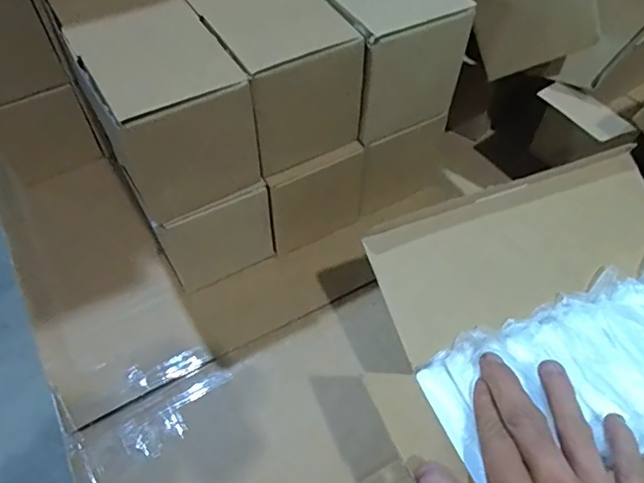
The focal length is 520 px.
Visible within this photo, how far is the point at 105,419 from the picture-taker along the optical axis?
0.396 meters

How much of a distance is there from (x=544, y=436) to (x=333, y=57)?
279 millimetres

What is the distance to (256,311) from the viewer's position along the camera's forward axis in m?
0.461

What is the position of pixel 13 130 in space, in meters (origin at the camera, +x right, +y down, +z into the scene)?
(-0.303, -0.107, 0.508)

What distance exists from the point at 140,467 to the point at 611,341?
1.104 feet

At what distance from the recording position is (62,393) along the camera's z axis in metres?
0.408

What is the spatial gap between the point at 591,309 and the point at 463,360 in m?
0.093

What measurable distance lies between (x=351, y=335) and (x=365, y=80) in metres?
0.213

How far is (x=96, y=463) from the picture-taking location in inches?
14.70

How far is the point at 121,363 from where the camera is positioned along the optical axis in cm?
42.7

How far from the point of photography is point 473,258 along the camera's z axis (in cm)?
42.3

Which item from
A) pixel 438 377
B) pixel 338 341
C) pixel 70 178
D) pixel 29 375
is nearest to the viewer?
pixel 438 377

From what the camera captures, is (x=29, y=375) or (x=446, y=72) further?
(x=29, y=375)

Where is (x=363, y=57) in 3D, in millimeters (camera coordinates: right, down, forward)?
(30, -133, 393)

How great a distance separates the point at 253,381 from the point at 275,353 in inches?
1.21

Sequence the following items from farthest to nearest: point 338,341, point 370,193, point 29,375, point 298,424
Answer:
point 29,375 → point 370,193 → point 338,341 → point 298,424

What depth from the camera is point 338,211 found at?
494 mm

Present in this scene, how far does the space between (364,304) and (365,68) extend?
198 mm

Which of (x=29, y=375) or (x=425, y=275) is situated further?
(x=29, y=375)

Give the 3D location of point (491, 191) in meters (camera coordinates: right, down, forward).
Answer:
(0.116, -0.033, 0.364)

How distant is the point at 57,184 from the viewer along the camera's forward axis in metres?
0.564

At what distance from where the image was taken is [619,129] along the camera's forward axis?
451mm

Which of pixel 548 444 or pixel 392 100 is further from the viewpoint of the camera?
pixel 392 100
